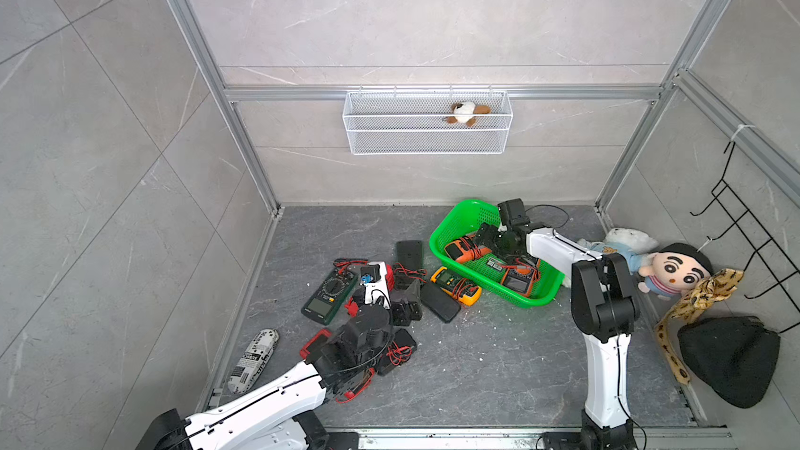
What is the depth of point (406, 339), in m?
0.883
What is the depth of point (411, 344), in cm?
86.6
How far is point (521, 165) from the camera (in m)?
1.140
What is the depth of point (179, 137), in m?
0.787
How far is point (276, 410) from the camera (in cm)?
48.9
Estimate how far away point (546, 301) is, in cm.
86.3
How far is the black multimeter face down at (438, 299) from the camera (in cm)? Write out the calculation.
Physical size ≈ 12.8 cm
Edges: (421, 283), (454, 315)
Size in the image = √((454 − 421)² + (315 − 283)²) = 46 px
Focal length ≈ 350 px
Depth = focal length × physical size ÷ size in the image = 350 × 12.8 ÷ 46 = 97.4 cm
